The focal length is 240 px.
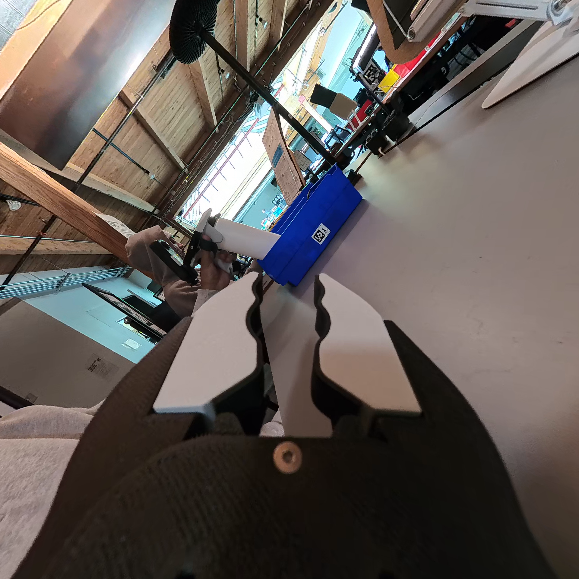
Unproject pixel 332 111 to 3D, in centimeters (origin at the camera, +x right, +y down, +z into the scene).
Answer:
(45.3, -188.8, 257.6)

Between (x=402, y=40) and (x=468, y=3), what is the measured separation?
7.1 centimetres

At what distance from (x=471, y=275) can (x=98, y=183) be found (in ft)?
15.664

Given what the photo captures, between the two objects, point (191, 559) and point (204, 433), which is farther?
point (204, 433)

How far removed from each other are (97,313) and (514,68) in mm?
5445

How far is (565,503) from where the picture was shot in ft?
0.283

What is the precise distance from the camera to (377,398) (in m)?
0.067

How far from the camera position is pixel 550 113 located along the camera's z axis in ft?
0.725

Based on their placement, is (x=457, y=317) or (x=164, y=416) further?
(x=457, y=317)

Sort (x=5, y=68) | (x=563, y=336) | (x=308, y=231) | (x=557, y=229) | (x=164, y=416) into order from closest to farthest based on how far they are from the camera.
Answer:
(x=164, y=416), (x=563, y=336), (x=557, y=229), (x=308, y=231), (x=5, y=68)

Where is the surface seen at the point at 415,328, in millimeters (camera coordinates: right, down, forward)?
(101, 31, 195)

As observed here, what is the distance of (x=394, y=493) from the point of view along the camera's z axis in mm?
46

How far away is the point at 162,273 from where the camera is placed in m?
1.062

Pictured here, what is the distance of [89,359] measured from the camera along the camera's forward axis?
11.882 feet

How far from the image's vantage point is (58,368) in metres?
3.520

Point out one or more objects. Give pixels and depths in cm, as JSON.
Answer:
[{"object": "grey counter", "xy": [470, 250], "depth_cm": 19.8}]

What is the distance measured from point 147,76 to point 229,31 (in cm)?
221.4

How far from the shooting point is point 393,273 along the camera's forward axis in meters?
0.271
